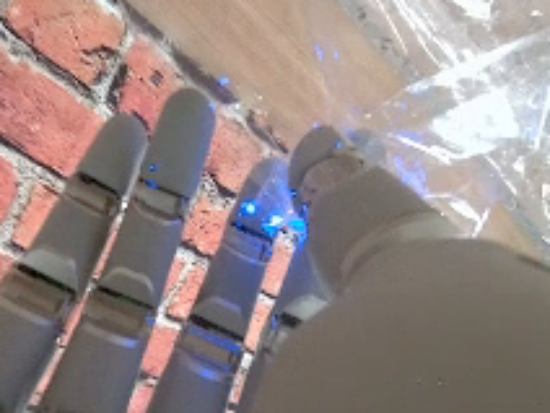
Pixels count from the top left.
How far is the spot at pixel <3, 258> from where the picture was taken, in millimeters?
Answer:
~478 millimeters.
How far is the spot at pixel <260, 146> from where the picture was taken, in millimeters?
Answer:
~632 millimeters.
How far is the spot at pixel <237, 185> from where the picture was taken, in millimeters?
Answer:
~625 millimeters.
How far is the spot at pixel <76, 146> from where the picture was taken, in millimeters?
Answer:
~498 millimeters.
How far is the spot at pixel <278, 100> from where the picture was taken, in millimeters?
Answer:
~515 millimeters.
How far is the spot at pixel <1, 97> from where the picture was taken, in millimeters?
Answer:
~450 millimeters.
